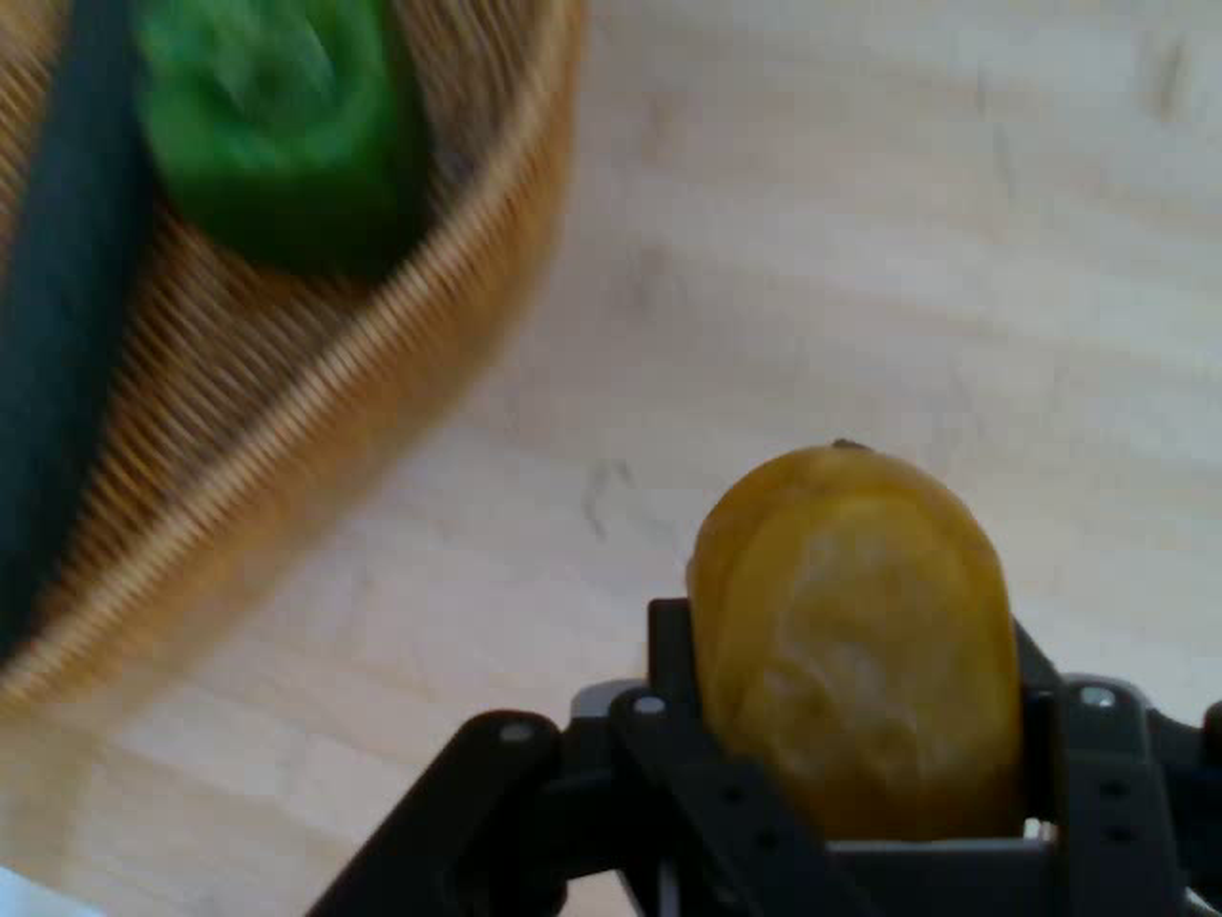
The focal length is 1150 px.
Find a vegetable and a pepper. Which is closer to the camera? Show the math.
Vegetable: pixel (858, 640), depth ≈ 13.9 cm
Pepper: pixel (287, 125), depth ≈ 29.4 cm
Comparison: 13.9 < 29.4
Answer: vegetable
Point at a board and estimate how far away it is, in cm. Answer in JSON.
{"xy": [919, 251], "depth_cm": 33.6}
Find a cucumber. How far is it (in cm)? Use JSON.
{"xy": [67, 287], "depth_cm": 30.9}
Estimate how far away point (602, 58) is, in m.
0.374
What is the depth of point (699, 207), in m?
0.354
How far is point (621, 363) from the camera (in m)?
0.347
